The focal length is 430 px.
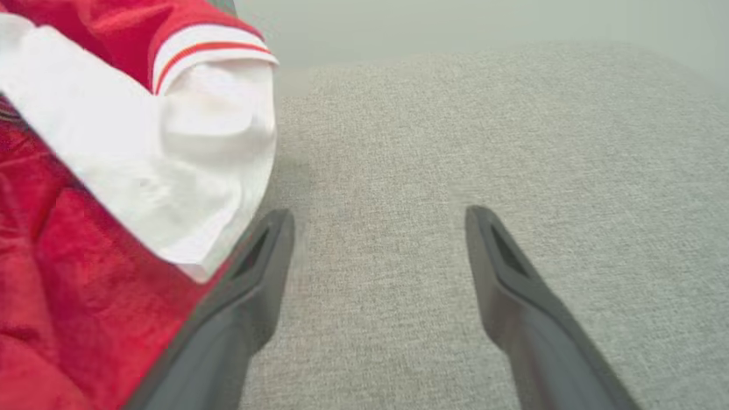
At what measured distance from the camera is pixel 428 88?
1.132 ft

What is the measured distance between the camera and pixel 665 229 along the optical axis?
0.214 m

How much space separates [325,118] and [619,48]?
0.296 m

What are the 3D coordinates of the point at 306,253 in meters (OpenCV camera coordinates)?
(-0.029, 0.024, 0.214)

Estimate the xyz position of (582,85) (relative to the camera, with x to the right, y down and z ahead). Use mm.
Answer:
(171, -94, 333)

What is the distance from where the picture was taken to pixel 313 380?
170 millimetres

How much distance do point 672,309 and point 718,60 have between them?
0.828 metres

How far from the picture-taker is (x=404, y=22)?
2.246 feet

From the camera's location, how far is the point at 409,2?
26.10 inches

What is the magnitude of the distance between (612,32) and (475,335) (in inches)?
29.02

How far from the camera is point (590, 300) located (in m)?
0.186

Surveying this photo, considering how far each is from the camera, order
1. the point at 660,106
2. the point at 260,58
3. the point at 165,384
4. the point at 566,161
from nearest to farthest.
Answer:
the point at 165,384, the point at 260,58, the point at 566,161, the point at 660,106

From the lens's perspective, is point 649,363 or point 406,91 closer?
point 649,363

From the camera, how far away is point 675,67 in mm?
366

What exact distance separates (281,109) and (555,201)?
8.18 inches

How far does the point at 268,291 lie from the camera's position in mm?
86

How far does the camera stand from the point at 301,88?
1.196 feet

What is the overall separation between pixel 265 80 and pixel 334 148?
0.099 m

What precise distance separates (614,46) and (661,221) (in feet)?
0.857

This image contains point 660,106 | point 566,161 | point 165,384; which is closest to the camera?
point 165,384

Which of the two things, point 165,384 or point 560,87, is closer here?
point 165,384

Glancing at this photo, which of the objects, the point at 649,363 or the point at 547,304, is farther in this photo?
the point at 649,363

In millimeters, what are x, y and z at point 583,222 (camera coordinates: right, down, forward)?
(112, 9, 220)
